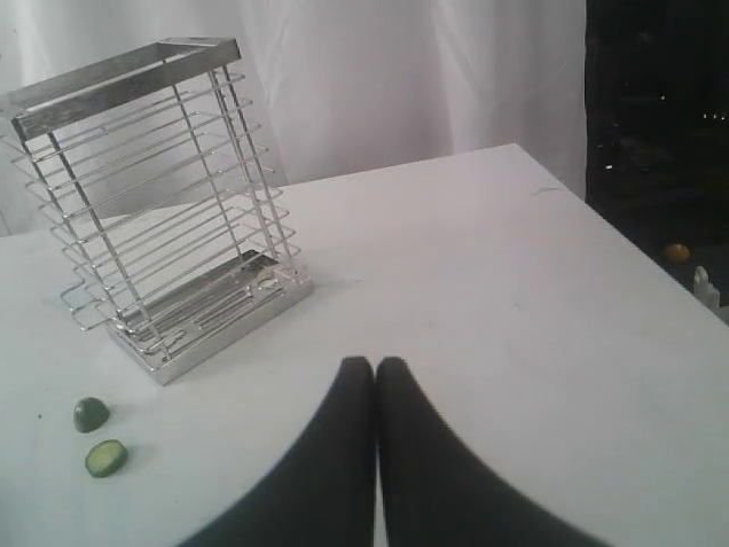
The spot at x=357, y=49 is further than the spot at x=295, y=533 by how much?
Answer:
631 mm
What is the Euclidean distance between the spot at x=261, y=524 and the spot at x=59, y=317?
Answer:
538 mm
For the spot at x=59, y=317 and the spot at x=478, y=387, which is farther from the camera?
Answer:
the spot at x=59, y=317
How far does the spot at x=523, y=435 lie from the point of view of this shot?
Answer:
338 mm
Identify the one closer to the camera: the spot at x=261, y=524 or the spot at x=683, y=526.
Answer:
the spot at x=261, y=524
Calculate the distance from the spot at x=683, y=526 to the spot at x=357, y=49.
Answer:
598 mm
